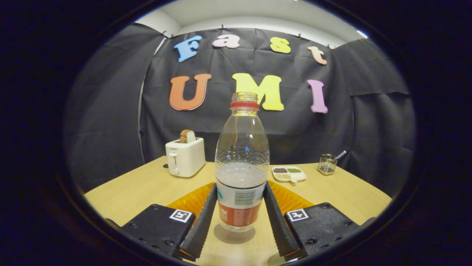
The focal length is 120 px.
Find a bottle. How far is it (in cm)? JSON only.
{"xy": [241, 156], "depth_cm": 10.7}
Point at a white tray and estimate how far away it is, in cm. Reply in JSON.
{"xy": [297, 176], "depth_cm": 46.9}
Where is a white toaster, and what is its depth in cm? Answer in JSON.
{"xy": [184, 153], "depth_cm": 44.7}
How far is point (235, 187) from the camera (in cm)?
10.5
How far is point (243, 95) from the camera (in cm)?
11.5
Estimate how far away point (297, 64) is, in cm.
72.4
